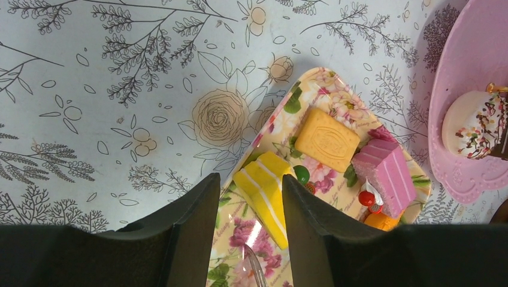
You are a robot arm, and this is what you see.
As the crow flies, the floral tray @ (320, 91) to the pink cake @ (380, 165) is 7.7 centimeters.
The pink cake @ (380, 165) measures 3.5 centimeters across.
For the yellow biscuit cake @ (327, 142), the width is 3.4 centimeters.
